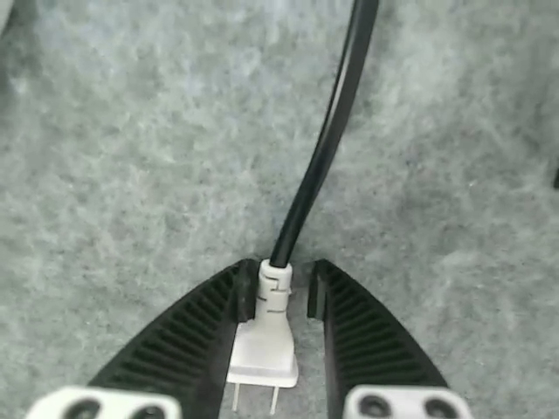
Measured in 3D, the distance from point (360, 158) to the white two-prong plug @ (262, 349) is 0.07 m.
A string stretched from point (458, 106) to point (314, 13) would measure 0.05 m.
The camera's distance to point (265, 333) comes out to 0.13 m.
